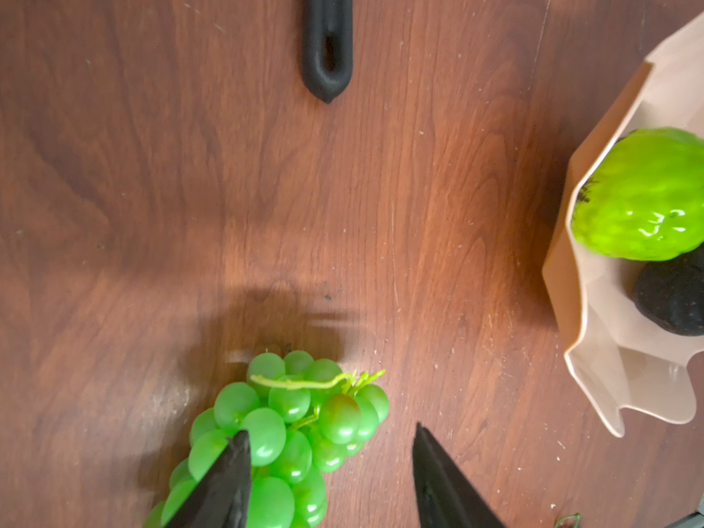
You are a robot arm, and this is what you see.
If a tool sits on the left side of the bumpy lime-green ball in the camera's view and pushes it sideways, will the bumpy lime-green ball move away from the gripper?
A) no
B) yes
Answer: B
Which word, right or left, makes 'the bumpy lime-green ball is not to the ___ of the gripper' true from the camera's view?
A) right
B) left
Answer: B
